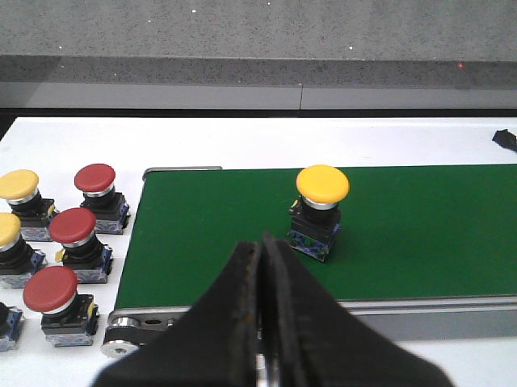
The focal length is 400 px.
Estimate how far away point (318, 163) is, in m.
0.52
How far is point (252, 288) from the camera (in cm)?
8.4
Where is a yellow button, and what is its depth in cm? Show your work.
Pixel: (321, 183)
Edge pixels: (296, 183), (349, 183)
Span in the image = 349 - 296 = 53 px
True span ≈ 3.9 cm
Depth = focal length * true span / span in the image = 400 * 3.9 / 53 = 29.4 cm
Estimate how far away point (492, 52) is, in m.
0.54
